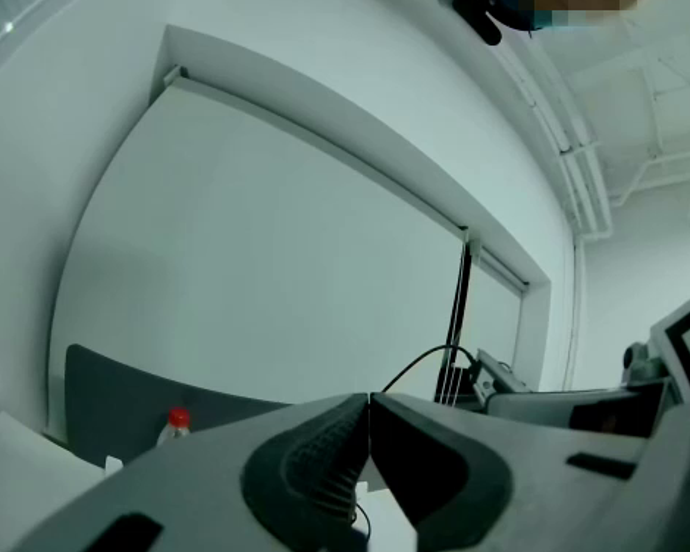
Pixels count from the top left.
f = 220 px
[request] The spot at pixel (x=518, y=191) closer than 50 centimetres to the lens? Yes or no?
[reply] no
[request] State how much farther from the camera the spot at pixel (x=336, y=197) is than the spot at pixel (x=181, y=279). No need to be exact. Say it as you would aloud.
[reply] nineteen centimetres
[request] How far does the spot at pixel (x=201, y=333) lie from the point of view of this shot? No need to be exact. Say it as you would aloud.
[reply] forty-seven centimetres
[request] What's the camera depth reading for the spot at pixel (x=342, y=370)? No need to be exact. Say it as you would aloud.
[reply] sixty-one centimetres
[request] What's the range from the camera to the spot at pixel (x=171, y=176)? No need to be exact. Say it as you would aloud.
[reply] forty-six centimetres
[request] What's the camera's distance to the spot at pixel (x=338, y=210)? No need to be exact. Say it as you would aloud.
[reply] sixty-five centimetres
